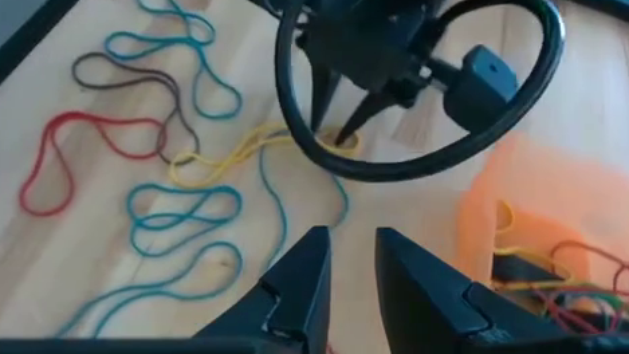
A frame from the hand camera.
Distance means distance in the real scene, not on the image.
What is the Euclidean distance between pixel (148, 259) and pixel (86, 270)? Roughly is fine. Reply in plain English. Approximately 0.04 metres.
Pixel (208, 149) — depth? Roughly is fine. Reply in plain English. I'd say 0.32 metres.
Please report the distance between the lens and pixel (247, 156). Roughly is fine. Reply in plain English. Around 0.32 metres.
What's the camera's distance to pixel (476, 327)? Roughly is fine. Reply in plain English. I'd say 0.06 metres.
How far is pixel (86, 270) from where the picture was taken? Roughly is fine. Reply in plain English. The depth is 0.27 metres.
